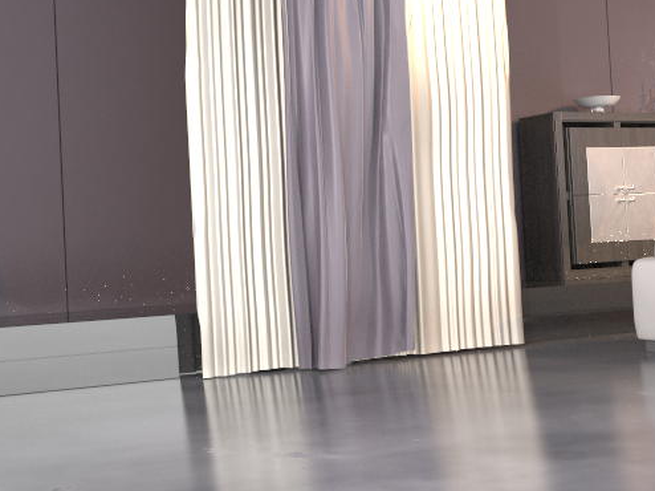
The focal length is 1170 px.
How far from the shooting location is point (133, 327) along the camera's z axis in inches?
214

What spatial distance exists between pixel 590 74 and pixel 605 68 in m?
0.15

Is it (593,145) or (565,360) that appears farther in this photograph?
(593,145)

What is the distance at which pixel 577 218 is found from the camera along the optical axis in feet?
24.9

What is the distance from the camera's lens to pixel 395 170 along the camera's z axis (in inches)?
230

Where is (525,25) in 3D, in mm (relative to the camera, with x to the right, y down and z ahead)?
(1333, -1480, 7949)

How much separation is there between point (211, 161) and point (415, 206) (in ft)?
3.77

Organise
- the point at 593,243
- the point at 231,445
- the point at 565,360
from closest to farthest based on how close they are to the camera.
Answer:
the point at 231,445 → the point at 565,360 → the point at 593,243

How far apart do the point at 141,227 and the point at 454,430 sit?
10.8 ft

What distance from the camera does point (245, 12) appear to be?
5.61m

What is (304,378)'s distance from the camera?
5267mm

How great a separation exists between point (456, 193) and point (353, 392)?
1820mm

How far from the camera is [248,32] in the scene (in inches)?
221

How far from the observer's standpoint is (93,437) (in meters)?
3.80

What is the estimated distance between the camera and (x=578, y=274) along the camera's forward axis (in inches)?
299

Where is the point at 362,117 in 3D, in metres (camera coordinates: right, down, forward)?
(0.17, -0.63, 5.74)

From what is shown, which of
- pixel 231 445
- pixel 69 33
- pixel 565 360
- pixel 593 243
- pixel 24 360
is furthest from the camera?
pixel 593 243

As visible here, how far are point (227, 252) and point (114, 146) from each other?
4.34 feet

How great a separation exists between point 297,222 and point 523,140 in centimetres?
274

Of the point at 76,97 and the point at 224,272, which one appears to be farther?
the point at 76,97

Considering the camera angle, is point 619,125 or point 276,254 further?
point 619,125

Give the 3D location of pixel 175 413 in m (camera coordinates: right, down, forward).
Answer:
(-0.56, 0.61, 4.30)

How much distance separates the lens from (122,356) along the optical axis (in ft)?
17.7
